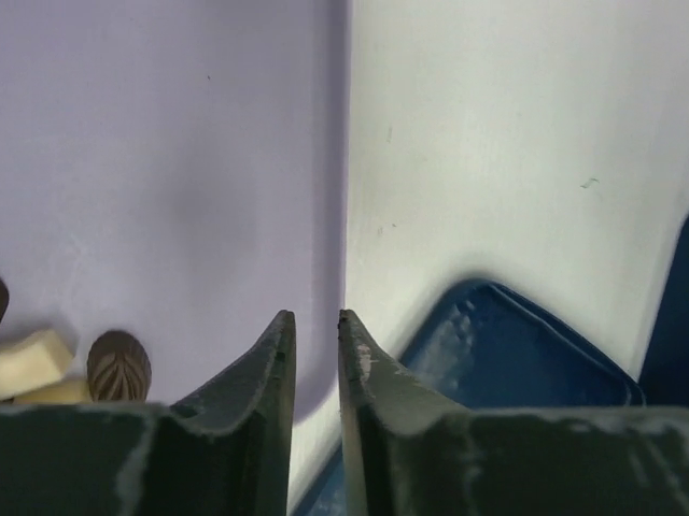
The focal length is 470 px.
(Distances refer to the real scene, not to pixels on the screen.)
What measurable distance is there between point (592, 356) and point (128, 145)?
0.920ft

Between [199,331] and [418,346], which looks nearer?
[199,331]

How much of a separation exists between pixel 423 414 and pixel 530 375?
23.2 centimetres

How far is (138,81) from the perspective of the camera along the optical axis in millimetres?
164

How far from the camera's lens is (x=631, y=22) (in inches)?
9.31

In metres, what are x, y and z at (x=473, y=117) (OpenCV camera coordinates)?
(0.059, -0.065, 0.219)

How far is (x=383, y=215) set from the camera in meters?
0.216

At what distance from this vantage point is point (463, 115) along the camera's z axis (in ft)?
0.713

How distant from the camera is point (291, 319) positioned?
5.09 inches

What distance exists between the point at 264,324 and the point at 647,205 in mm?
230

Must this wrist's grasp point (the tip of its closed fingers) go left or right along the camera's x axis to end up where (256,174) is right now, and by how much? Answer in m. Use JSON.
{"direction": "left", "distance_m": 0.027}

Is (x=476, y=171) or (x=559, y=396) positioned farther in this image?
(x=559, y=396)

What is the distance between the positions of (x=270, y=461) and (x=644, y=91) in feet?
0.911

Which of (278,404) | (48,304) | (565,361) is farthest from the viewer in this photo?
(565,361)

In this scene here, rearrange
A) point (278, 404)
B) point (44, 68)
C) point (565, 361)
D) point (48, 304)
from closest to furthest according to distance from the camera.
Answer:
point (278, 404)
point (44, 68)
point (48, 304)
point (565, 361)

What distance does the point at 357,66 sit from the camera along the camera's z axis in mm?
194

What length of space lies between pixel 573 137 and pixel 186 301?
0.207 meters

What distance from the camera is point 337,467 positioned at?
24.5 centimetres

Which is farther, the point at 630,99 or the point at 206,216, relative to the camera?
the point at 630,99

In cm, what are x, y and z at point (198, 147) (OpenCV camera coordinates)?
(-5.7, -4.3, 17.8)

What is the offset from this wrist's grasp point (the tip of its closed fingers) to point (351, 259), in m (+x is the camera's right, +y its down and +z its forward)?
(0.012, -0.018, 0.068)

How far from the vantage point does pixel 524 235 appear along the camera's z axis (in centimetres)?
24.9

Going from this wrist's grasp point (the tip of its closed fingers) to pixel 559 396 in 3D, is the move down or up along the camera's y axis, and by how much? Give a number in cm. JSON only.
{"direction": "down", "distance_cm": 6.6}

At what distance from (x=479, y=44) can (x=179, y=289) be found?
17.0 cm

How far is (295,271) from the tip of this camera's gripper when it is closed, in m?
0.061

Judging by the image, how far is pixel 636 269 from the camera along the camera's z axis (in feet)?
0.941

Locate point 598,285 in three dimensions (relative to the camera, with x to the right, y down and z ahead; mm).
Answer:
(148, 16, 279)
